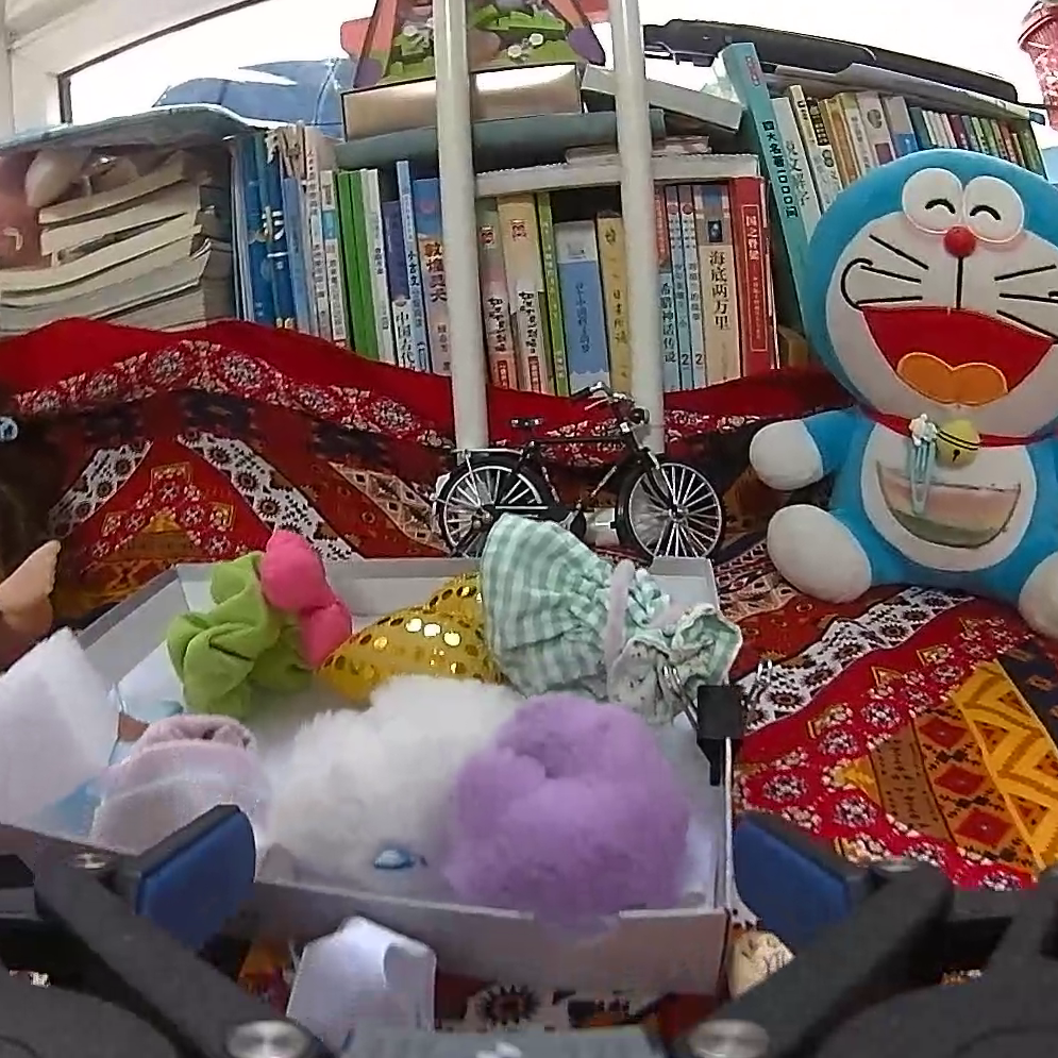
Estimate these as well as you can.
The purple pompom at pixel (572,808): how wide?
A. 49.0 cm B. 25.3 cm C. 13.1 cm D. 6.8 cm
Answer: D.
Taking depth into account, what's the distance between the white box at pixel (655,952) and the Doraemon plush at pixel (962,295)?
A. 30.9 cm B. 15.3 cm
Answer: A.
